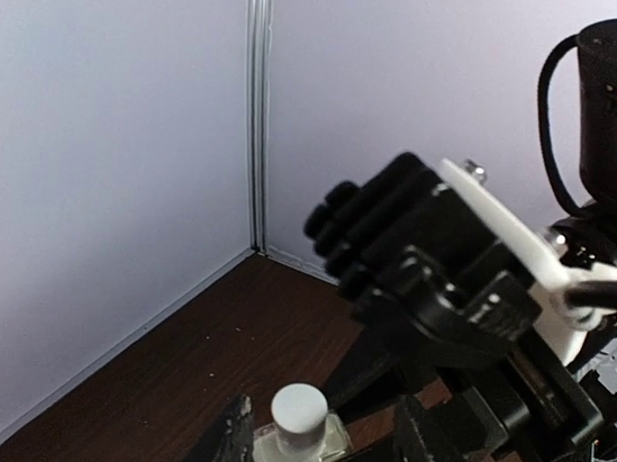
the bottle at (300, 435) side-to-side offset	0.007 meters to the left
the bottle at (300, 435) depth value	0.093 meters
